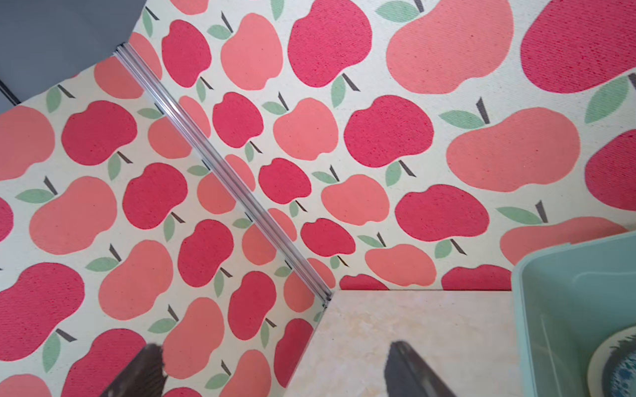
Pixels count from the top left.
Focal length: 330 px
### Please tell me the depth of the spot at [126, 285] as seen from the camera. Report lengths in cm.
76.4 cm.

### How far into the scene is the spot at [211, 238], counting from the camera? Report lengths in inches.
36.9 in.

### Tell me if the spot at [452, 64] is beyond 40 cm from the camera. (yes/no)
Yes.

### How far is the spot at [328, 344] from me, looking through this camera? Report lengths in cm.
96.1 cm.

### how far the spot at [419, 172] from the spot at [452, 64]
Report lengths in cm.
21.7 cm.

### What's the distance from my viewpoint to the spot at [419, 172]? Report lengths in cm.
71.0 cm.

